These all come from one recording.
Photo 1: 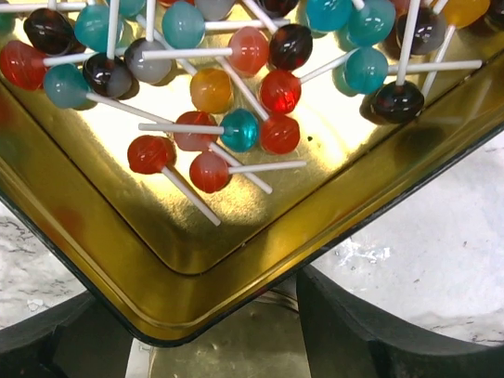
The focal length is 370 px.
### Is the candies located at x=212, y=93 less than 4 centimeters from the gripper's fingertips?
nope

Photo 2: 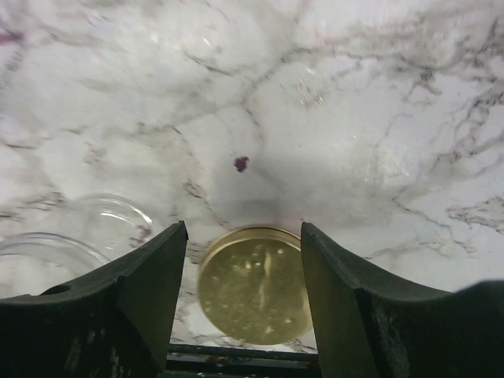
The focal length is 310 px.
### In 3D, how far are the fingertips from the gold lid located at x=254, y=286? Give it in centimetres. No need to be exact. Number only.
6

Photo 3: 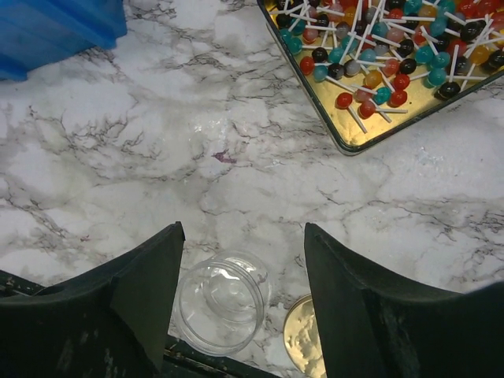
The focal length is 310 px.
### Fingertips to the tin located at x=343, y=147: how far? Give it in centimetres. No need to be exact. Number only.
14

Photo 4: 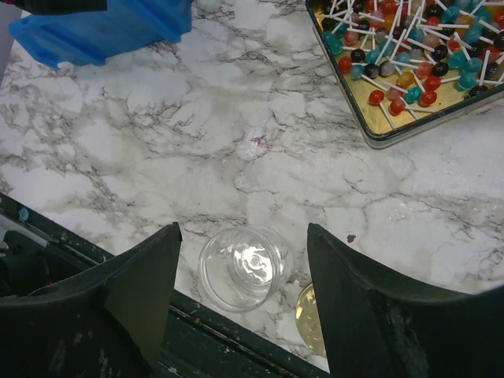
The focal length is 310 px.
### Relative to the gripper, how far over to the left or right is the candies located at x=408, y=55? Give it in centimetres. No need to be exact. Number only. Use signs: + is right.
16

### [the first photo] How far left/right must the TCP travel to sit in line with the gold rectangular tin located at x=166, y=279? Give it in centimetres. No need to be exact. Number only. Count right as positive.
-2

